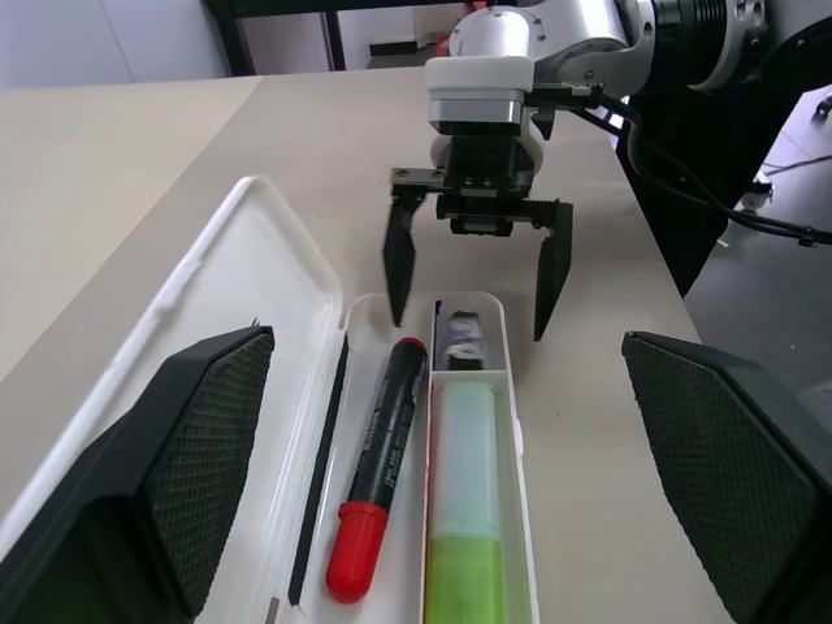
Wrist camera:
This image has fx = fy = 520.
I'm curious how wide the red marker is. approx. 1.8 cm
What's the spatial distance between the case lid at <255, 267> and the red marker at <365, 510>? approx. 11.4 cm
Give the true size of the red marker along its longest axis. approx. 12.9 cm
